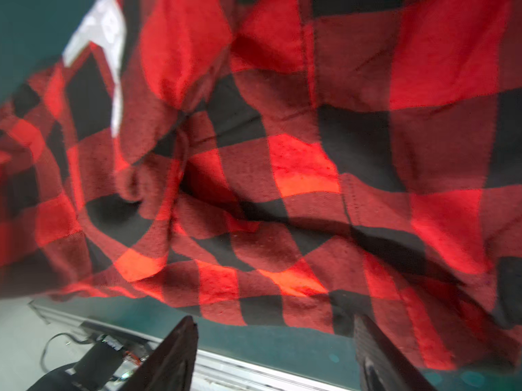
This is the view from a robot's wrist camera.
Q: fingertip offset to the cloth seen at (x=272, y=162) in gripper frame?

right by 0.004 m, then up by 0.042 m, then forward by 0.074 m

